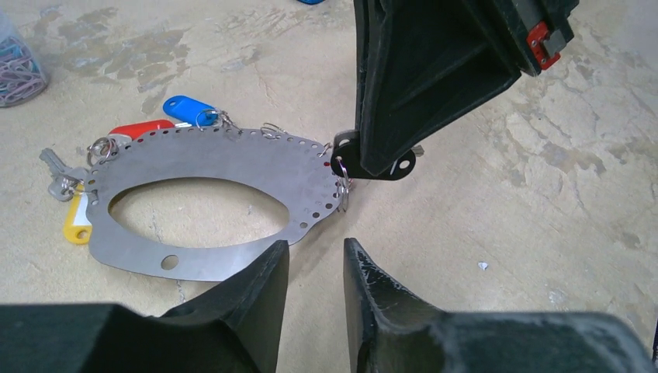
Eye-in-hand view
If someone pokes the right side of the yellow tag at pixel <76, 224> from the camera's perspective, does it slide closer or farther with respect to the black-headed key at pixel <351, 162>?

farther

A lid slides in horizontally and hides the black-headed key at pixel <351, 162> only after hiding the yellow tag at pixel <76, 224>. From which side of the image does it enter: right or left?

left

